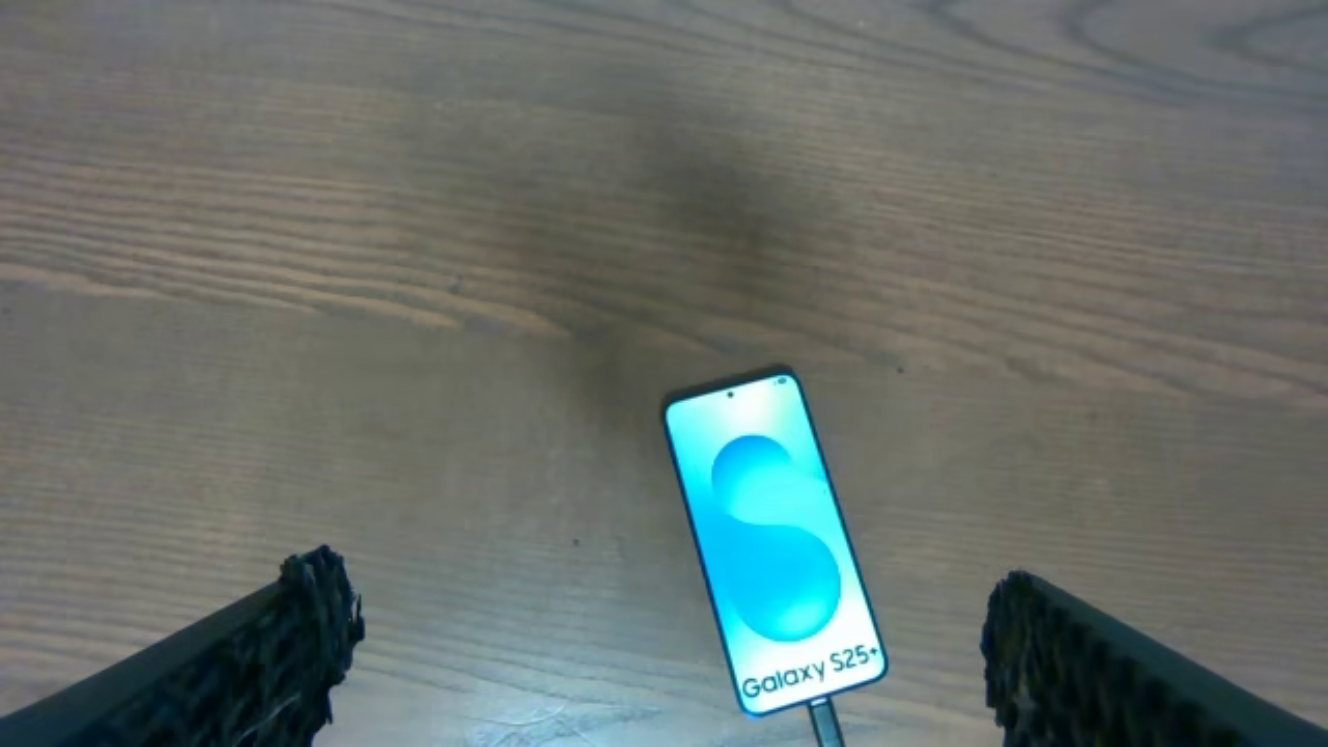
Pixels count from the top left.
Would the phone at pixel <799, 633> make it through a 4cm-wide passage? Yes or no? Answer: no
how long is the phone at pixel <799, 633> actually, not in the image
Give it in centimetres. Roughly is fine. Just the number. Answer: 16
